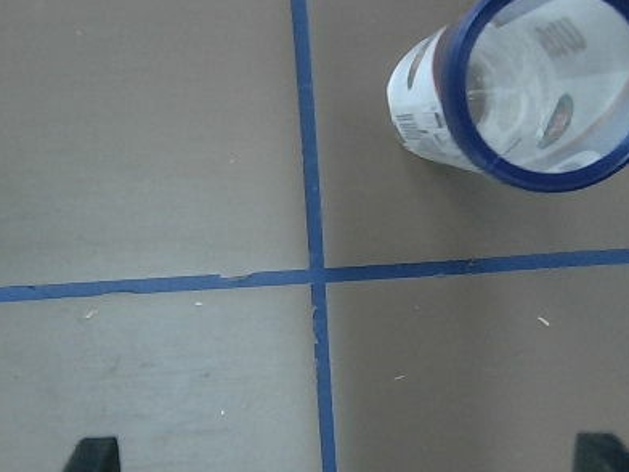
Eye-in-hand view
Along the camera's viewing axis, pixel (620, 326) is 50.6 centimetres out.
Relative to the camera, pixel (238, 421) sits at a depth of 51.2 centimetres.
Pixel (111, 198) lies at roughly 48.5 centimetres from the camera.
